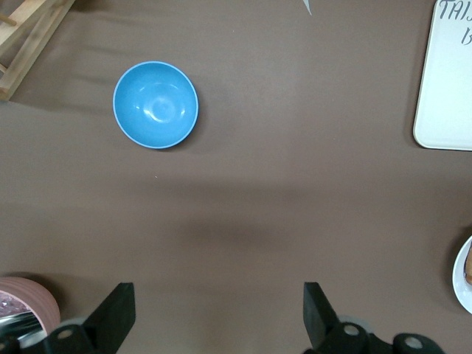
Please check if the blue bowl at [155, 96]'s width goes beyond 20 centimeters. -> No.
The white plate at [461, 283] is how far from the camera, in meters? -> Roughly 0.544 meters.
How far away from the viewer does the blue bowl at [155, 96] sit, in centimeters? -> 48.5 centimeters or so.
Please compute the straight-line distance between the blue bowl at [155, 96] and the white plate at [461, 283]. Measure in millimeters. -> Roughly 667 millimeters.
